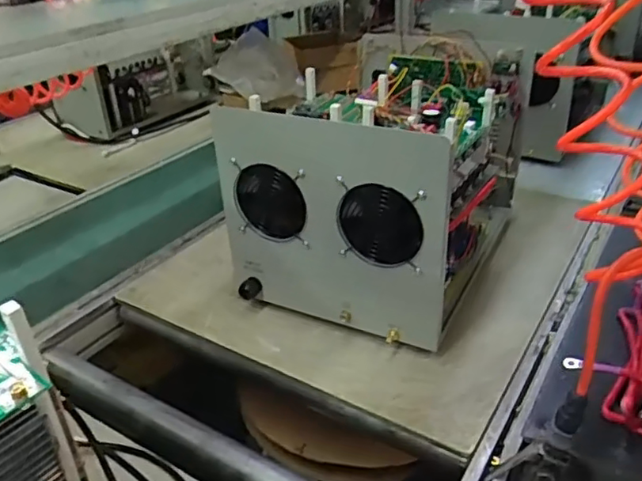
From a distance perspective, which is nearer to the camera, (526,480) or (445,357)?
(526,480)

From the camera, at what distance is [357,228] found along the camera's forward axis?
72.9 centimetres

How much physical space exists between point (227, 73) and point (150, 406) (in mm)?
867

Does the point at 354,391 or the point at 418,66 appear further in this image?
the point at 418,66

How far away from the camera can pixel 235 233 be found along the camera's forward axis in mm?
827

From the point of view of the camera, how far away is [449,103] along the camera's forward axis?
87.1cm

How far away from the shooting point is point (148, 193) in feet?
4.203

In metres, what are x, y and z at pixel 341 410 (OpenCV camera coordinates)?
(0.026, 0.216, 0.741)

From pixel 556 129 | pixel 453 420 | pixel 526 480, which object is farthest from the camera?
pixel 556 129

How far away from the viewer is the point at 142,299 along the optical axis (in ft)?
2.973

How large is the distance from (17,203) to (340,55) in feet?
2.802

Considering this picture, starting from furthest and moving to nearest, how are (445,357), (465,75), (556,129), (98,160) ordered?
(98,160) > (556,129) > (465,75) > (445,357)

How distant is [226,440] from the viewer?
2.237 feet

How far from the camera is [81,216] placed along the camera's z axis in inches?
45.94

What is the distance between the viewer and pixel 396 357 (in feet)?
2.559

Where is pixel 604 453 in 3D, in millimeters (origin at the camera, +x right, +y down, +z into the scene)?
(307, 231, 632)

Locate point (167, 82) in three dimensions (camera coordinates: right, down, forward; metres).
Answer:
(-0.481, -0.495, 1.826)

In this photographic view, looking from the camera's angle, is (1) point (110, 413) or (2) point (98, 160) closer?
(1) point (110, 413)

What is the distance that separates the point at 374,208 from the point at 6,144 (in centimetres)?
117.0

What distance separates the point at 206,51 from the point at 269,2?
27.94 inches

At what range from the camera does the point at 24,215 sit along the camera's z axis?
1.230 m

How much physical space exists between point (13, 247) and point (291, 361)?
0.650 metres

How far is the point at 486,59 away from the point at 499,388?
0.558 m
